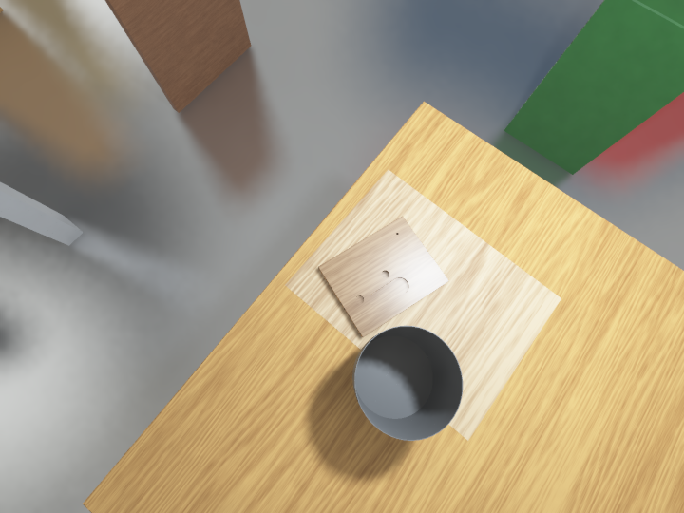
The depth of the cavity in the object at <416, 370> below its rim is 13 centimetres.
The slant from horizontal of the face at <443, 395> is 87 degrees.
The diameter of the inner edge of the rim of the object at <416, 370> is 15 centimetres.
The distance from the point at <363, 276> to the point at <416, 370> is 19 centimetres.
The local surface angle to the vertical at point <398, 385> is 90 degrees.
